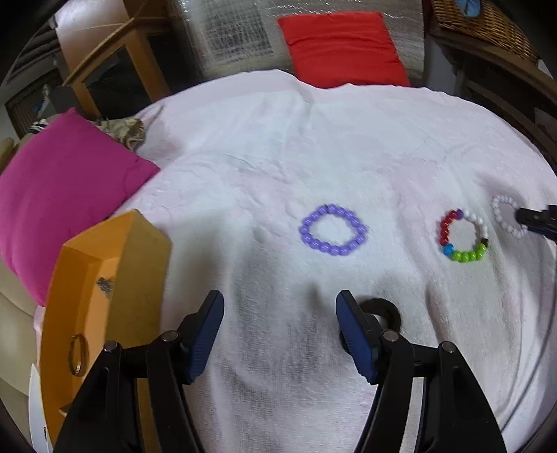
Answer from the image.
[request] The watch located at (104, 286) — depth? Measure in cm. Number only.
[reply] 19.4
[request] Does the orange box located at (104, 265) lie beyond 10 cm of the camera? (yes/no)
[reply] Yes.
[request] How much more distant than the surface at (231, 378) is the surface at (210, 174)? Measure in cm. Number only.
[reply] 14.5
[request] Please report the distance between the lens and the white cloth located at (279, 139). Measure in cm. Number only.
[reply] 29.5
